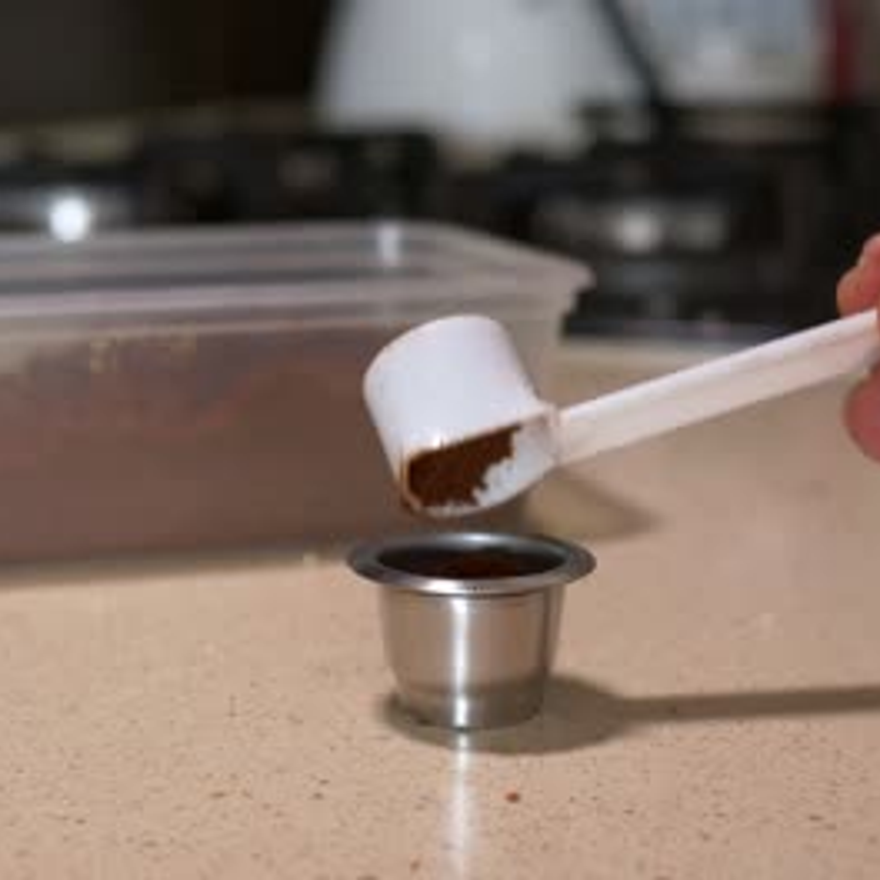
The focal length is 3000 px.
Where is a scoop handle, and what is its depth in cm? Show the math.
Pixel: (718, 388)
Edges: (558, 441), (878, 335)
Span in the image = √((878 − 558)² + (441 − 335)²) = 337 px
Real span ≈ 5.4 cm
Distance from the camera = focal length × real span ÷ span in the image = 3000 × 5.4 ÷ 337 = 48.1 cm
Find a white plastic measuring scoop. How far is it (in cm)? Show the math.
Pixel: (525, 435)
Edges: (378, 428), (878, 355)
Span in the image = √((878 − 378)² + (428 − 355)²) = 505 px
Real span ≈ 8.0 cm
Distance from the camera = focal length × real span ÷ span in the image = 3000 × 8.0 ÷ 505 = 47.5 cm
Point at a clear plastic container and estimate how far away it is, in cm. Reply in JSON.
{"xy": [115, 385], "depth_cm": 56.3}
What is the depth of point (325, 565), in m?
0.562
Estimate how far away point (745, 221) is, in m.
0.820
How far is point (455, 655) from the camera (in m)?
0.468
